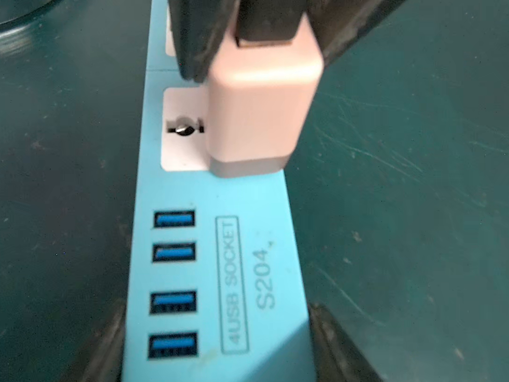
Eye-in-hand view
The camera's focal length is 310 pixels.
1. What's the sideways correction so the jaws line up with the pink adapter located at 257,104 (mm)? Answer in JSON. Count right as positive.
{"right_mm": 8}
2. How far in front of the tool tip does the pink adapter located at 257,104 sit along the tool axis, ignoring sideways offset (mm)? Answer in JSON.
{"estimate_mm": 8}
